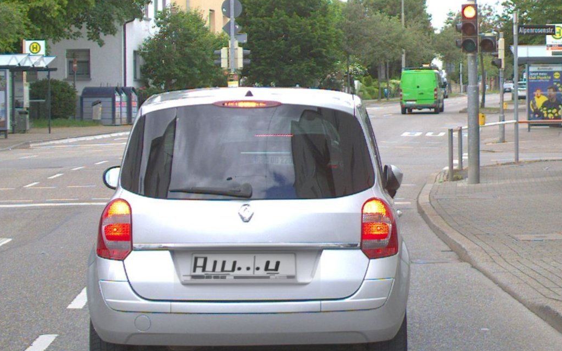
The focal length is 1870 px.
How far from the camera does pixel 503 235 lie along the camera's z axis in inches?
751

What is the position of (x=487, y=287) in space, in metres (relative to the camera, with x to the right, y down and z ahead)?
(1.68, 0.90, 15.10)

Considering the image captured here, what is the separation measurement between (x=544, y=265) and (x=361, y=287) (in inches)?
293

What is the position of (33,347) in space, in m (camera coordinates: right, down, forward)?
(-1.49, 1.04, 11.42)

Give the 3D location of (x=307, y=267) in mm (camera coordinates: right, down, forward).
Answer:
(130, 452, 9229)

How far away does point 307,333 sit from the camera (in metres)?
9.11

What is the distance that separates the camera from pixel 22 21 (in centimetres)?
6255

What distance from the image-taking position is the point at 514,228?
65.5ft

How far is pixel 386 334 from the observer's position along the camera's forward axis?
918 centimetres

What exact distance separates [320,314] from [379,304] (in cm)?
30

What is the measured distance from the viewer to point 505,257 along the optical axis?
1700cm

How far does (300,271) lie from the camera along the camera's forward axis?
9.14 m

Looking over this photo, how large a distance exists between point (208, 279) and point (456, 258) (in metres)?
8.90

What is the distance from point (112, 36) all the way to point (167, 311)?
69942 mm

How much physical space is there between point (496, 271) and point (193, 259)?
7.35 metres

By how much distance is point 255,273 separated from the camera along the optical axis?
9.21 meters

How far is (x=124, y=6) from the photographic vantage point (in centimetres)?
7863

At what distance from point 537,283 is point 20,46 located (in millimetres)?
58267
